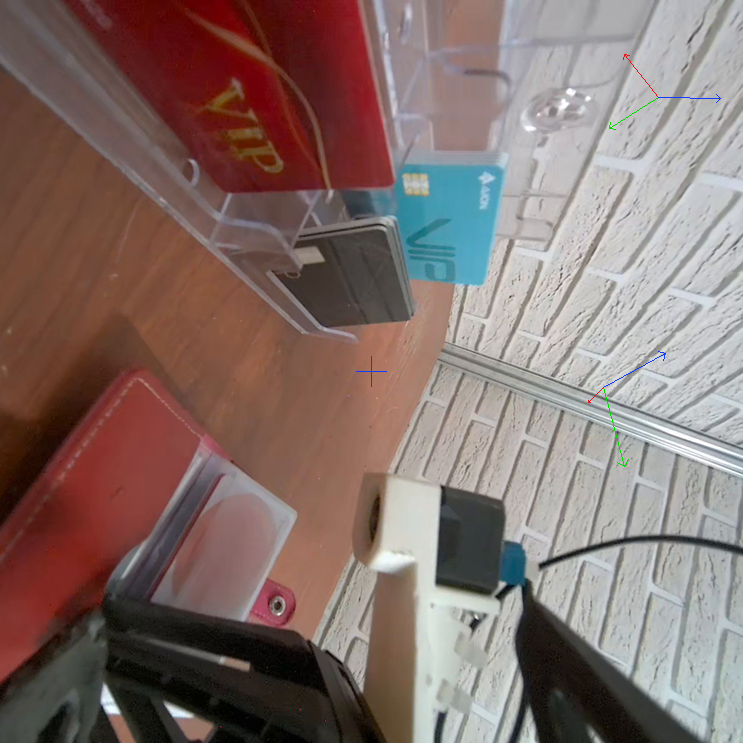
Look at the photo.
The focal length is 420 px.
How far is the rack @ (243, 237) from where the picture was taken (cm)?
around 12.9 cm
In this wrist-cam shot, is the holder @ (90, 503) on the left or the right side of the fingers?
left
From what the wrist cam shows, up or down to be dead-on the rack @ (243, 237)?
up
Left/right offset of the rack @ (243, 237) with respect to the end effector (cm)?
1.9 cm to the left
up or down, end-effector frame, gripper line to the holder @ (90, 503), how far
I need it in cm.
1.0 cm up
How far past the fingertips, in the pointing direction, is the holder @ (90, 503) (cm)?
around 2.8 cm
